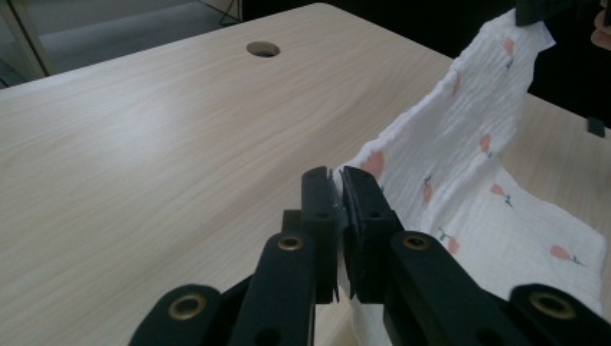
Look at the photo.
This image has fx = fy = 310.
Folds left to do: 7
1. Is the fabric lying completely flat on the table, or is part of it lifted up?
Part of it is lifted
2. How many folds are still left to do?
There are 7 folds left to do.
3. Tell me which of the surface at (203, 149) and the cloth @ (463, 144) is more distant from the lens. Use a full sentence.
Between the cloth @ (463, 144) and the surface at (203, 149), the one that lies farther from the camera is the surface at (203, 149).
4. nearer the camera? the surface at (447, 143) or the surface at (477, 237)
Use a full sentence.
Weighing the surface at (447, 143) against the surface at (477, 237) for camera distance, the nearer is the surface at (447, 143).
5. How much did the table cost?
Can't tell from the photo
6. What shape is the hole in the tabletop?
The hole in the tabletop is round.
